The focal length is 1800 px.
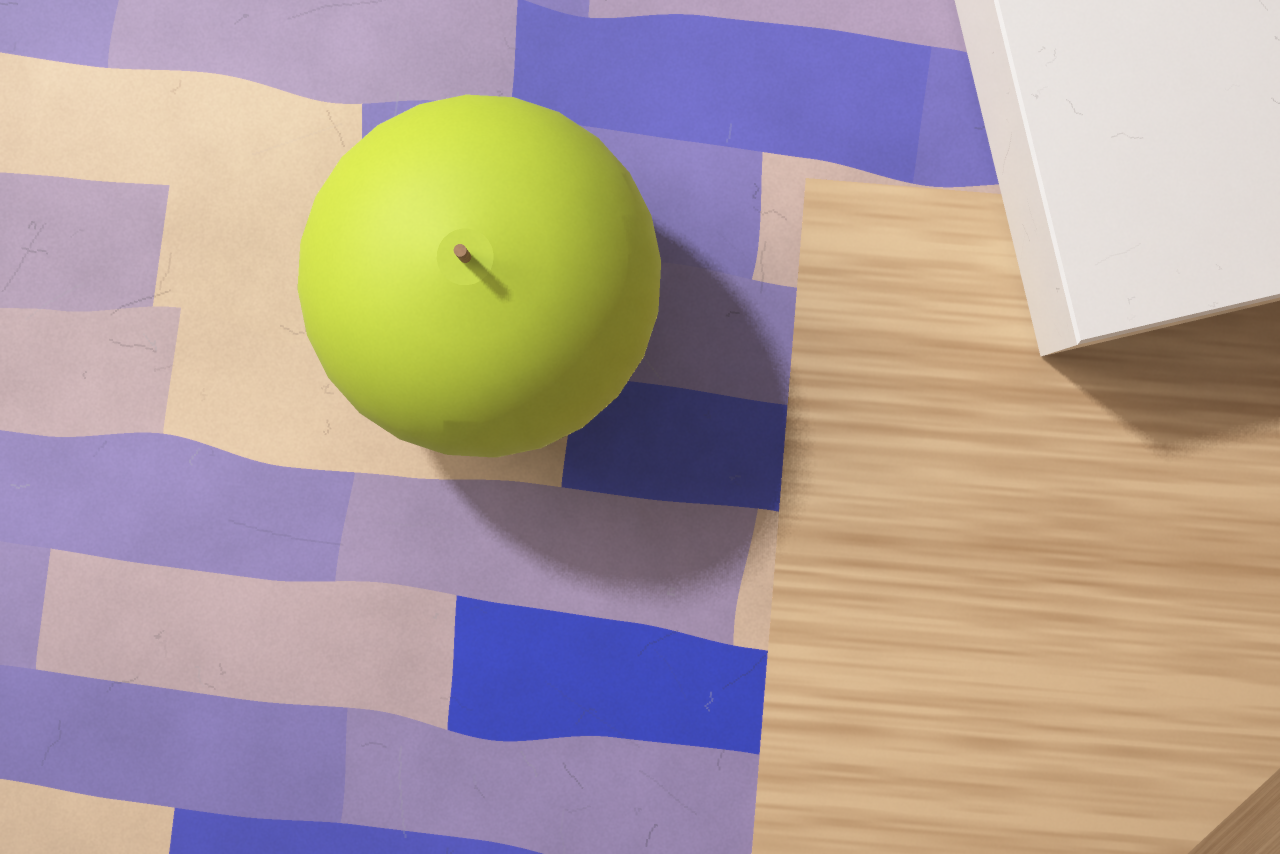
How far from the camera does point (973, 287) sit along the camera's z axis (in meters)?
0.436

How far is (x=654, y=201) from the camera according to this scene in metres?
0.437

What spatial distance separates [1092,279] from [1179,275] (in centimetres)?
1.9

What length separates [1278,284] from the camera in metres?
0.397

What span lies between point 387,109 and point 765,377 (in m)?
0.113

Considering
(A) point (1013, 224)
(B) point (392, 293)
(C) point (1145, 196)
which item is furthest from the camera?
(A) point (1013, 224)

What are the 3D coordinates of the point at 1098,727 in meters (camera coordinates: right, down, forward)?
(0.110, 0.072, 0.432)

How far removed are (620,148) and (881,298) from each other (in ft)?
0.239

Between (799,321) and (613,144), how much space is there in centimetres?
6.2

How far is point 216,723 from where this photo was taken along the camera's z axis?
433 mm

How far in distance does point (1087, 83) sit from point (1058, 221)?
31 mm

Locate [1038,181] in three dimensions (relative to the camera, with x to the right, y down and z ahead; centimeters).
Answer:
(8.8, -5.4, 39.9)

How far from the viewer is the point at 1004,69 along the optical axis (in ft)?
1.328

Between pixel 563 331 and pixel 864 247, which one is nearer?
pixel 563 331

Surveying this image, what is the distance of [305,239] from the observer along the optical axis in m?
0.383

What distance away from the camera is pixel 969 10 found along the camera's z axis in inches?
16.71

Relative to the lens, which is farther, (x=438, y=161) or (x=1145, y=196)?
(x=1145, y=196)

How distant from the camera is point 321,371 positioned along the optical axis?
0.435m

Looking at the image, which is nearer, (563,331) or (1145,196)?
(563,331)

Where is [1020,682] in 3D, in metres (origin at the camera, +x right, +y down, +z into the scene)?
(0.091, 0.061, 0.433)

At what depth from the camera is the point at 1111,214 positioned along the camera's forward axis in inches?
15.66

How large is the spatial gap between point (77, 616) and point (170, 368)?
0.209 feet

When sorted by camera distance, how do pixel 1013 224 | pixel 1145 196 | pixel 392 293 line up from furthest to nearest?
pixel 1013 224 → pixel 1145 196 → pixel 392 293
